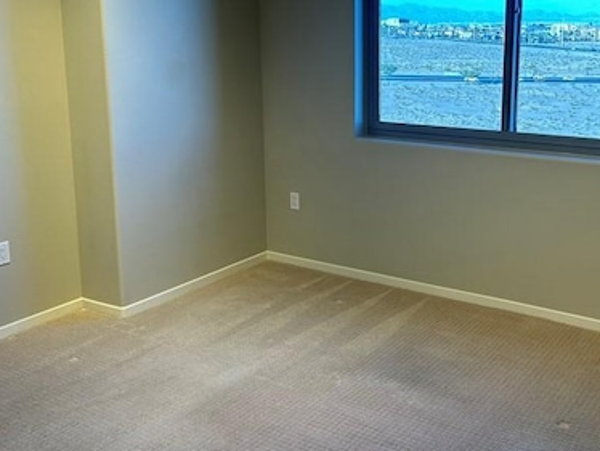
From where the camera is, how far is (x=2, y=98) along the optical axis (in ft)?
10.4

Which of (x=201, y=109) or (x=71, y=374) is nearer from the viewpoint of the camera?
(x=71, y=374)

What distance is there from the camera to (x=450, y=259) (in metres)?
3.61

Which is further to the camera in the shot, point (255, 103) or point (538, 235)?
point (255, 103)

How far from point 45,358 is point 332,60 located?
203 centimetres

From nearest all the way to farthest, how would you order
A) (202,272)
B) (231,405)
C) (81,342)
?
(231,405) < (81,342) < (202,272)

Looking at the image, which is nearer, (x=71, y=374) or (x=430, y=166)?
(x=71, y=374)

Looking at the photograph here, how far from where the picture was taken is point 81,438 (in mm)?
2524

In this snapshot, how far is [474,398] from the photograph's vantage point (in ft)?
8.79

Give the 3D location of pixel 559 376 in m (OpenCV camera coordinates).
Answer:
(1.06, 0.61, 2.81)

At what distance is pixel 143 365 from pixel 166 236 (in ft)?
2.72

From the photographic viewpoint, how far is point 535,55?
323 cm

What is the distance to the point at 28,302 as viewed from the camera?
3.45 m

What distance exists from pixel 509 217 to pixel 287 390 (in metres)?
1.39

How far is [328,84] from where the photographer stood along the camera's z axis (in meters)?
3.82

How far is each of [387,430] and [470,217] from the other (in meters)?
1.36

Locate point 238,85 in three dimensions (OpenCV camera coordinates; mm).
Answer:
(-347, -792, 3943)

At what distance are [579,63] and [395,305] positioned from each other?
59.0 inches

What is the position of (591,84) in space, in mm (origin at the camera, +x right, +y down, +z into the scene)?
(1352, -652, 3088)

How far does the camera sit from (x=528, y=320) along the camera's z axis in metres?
3.35

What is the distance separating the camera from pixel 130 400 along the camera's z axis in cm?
276

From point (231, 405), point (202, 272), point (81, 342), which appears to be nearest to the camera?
point (231, 405)

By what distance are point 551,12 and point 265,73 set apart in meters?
1.67
